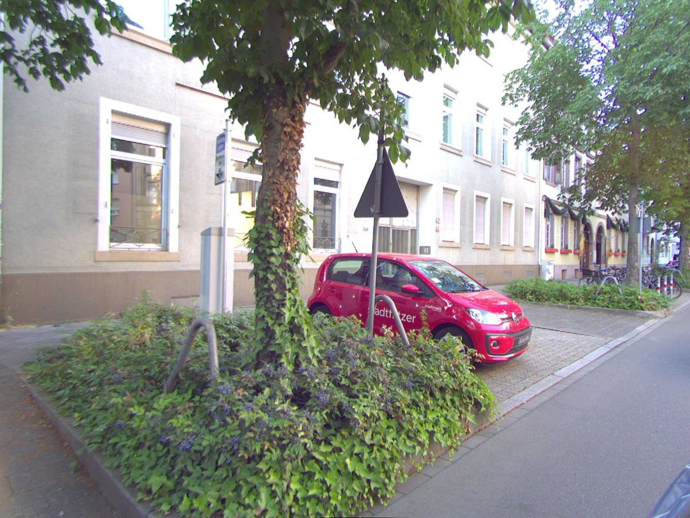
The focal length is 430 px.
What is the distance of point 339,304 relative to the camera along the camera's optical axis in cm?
684

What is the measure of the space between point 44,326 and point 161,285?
2.00 m

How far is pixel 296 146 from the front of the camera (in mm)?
3328

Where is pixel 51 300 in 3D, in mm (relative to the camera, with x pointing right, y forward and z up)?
(-4815, 7166, -652)

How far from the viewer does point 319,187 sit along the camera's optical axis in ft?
37.9

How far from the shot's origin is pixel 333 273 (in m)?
7.07

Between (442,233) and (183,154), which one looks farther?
(442,233)

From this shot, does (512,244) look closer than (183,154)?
No

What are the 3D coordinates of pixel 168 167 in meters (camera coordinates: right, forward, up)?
(-3.53, 8.66, 1.76)

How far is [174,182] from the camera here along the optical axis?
8.64 meters

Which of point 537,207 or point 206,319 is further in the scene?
point 537,207

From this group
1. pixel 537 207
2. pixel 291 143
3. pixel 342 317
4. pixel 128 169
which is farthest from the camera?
pixel 537 207

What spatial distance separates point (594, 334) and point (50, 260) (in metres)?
9.83

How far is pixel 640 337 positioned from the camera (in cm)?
803

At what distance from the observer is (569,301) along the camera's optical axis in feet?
40.4

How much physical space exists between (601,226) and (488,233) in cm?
1895

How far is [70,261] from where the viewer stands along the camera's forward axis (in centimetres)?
741

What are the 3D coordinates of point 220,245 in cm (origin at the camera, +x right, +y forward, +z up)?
(-1016, 3537, 105)

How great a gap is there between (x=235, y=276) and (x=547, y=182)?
19090 millimetres

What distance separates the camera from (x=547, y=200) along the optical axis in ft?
74.4

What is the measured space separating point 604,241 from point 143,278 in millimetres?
33344

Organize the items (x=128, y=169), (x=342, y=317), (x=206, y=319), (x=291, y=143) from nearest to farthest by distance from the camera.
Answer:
(x=291, y=143)
(x=206, y=319)
(x=342, y=317)
(x=128, y=169)

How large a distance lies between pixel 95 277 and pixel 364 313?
4835 mm
